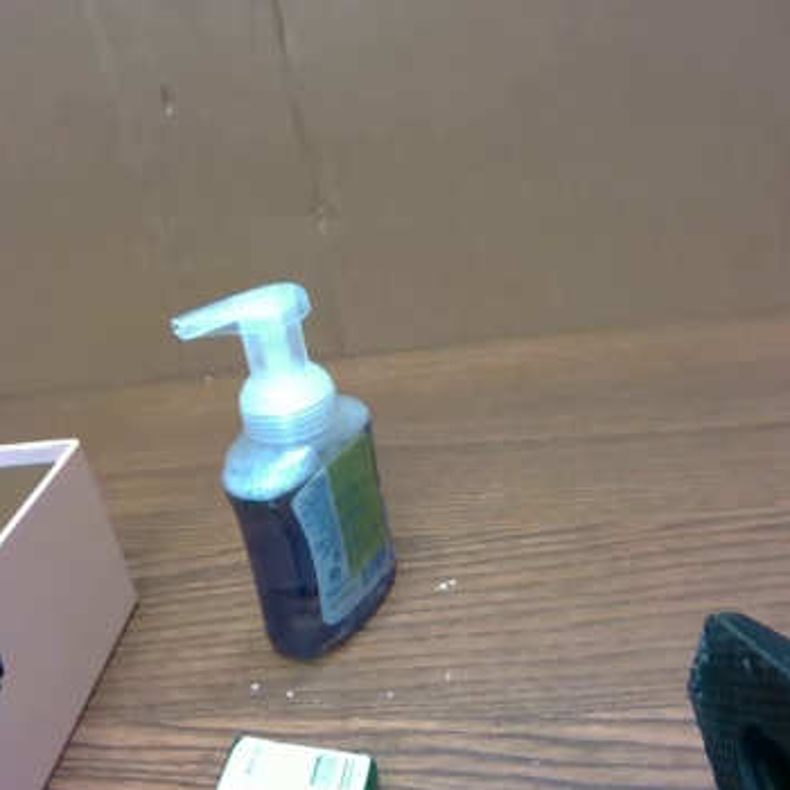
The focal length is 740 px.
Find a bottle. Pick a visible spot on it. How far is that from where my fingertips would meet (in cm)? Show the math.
Where the fingertips would meet: pixel (332, 654), depth ≈ 9.5 cm
Bottle: pixel (303, 481), depth ≈ 31.0 cm
Forward = object depth − fingertip depth = 31.0 − 9.5 = 21.5 cm
Right of the fingertips ≈ -1.3 cm
Down from the fingertips ≈ 0.6 cm
Total distance = √(forward² + right² + down²) = √(21.5² + (-1.3)² + 0.6²) = 21.5 cm
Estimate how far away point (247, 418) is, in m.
0.313
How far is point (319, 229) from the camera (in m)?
0.599
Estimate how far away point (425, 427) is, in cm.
51.1
